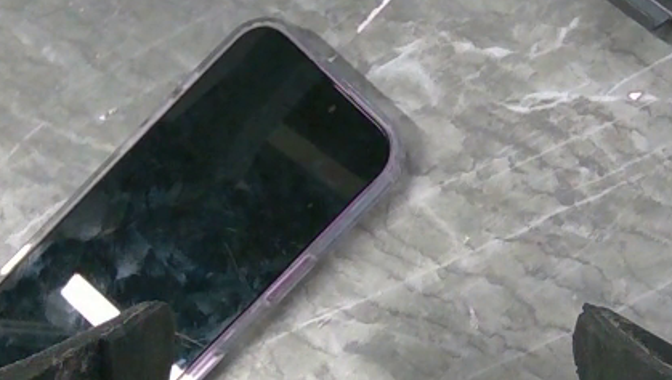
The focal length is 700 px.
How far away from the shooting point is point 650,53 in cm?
21.4

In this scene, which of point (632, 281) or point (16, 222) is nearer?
point (632, 281)

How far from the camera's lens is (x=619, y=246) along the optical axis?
7.97 inches

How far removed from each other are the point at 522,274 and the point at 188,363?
10.6 cm

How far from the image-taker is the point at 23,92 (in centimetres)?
26.9

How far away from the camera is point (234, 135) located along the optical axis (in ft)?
0.758

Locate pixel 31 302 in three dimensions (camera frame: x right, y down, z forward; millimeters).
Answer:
(-100, 37, 237)

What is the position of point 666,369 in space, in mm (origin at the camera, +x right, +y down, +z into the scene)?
(48, 26, 95)

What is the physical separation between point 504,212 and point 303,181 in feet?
0.208

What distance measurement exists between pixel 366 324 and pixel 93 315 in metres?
0.088

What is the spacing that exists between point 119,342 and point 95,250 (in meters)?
0.118

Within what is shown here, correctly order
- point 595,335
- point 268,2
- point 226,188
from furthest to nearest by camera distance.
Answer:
point 268,2, point 226,188, point 595,335

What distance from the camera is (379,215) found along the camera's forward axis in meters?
0.224

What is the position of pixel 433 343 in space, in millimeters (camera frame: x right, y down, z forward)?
(30, 47, 210)

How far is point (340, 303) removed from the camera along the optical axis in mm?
220

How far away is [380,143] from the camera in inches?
8.56

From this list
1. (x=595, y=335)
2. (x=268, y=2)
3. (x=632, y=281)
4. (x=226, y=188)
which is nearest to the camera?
(x=595, y=335)

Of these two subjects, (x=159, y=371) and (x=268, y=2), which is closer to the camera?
(x=159, y=371)

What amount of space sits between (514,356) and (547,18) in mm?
110

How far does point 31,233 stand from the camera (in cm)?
25.4

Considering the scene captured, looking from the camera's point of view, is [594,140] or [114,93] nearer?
[594,140]

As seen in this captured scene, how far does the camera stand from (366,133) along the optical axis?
219mm

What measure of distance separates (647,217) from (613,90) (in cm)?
4.2
